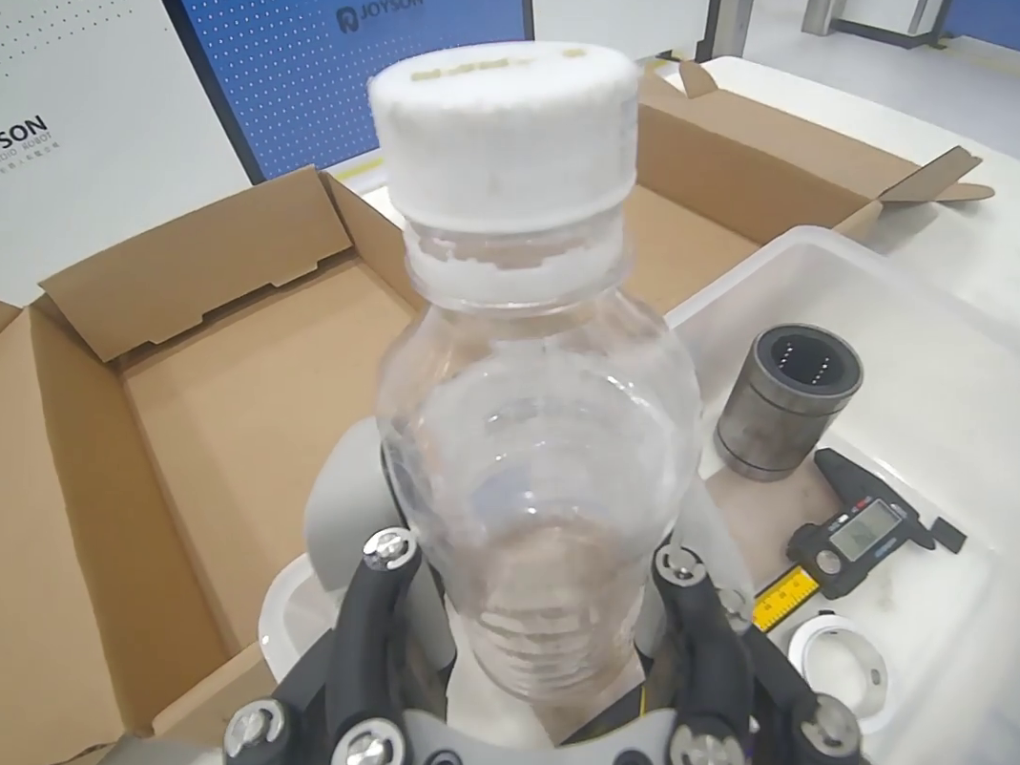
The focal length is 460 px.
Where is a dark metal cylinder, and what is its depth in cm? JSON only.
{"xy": [788, 400], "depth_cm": 20.5}
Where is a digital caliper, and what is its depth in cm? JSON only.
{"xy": [860, 543], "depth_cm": 21.7}
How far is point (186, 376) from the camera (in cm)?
31.7
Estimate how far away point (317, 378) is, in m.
0.312
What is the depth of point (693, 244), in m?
0.383
